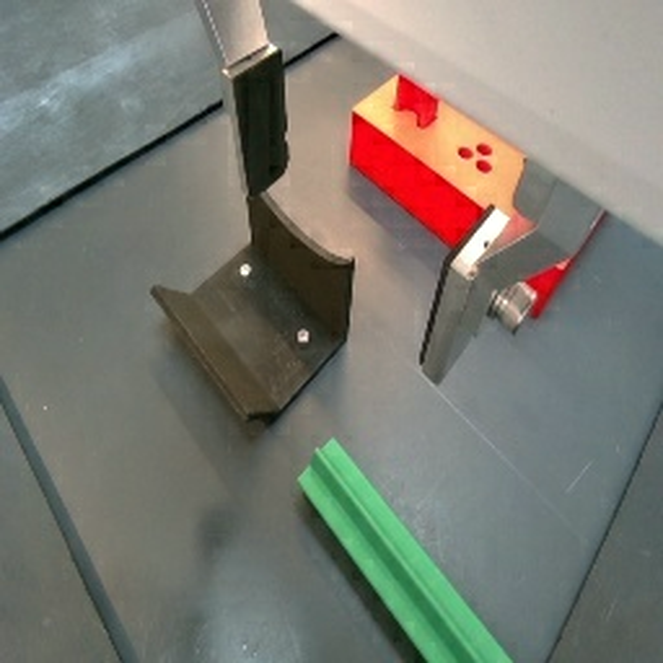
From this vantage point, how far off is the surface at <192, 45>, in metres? Depth: 0.470 metres.
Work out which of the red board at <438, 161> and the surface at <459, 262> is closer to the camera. Should be the surface at <459, 262>.
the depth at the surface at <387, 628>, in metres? It's 0.249 metres away.
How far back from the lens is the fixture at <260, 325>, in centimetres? It's about 34.0 centimetres away.
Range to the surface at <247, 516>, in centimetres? About 27.8 centimetres.
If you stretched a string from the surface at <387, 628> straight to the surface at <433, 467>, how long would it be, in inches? approx 3.5 inches
